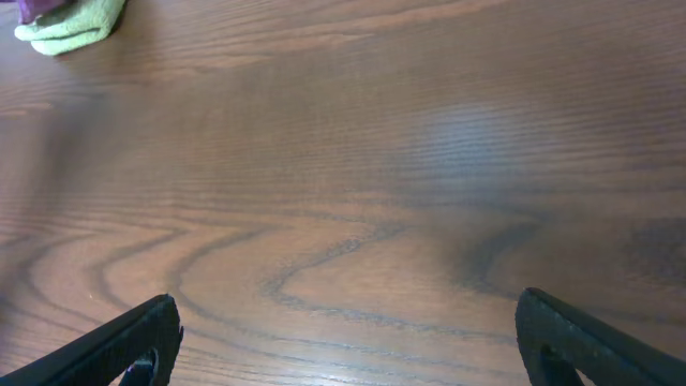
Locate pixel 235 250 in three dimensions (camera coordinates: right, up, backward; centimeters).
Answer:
(-8.3, -4.7, -27.8)

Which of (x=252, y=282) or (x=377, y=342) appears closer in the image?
(x=377, y=342)

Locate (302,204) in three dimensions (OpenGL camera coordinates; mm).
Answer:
(-29, -10, -271)

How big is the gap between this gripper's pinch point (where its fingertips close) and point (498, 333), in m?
0.141

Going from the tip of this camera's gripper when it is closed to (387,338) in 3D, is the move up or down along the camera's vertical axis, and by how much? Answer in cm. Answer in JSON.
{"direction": "down", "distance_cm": 5.6}

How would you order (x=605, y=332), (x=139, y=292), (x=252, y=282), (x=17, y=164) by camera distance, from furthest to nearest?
(x=17, y=164) → (x=139, y=292) → (x=252, y=282) → (x=605, y=332)

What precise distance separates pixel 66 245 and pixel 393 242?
338 millimetres

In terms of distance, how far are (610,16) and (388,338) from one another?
0.266 metres

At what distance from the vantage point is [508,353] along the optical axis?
0.189m

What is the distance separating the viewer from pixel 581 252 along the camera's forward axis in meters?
0.195

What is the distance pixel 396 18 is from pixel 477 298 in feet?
0.796

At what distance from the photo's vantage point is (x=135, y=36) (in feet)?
1.510

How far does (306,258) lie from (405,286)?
2.94 inches

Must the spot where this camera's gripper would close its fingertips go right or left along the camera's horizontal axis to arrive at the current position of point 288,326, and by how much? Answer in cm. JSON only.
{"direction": "left", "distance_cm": 3.5}

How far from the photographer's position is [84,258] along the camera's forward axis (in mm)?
336

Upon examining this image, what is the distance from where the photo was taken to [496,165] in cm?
22.9

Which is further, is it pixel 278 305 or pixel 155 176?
pixel 155 176

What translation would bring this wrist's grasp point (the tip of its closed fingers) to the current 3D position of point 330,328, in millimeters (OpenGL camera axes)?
(-6, -55, -133)

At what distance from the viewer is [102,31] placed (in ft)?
1.564

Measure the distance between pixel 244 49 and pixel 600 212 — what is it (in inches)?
13.52

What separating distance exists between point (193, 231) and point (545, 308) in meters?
0.280

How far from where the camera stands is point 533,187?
21.7 centimetres

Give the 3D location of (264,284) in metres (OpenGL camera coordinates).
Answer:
(-0.056, -0.069, -0.257)

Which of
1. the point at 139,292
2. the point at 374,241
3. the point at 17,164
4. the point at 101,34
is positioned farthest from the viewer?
the point at 101,34

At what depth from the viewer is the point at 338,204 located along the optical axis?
260mm

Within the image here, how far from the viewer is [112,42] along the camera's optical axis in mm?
478

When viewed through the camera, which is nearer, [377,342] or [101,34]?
[377,342]
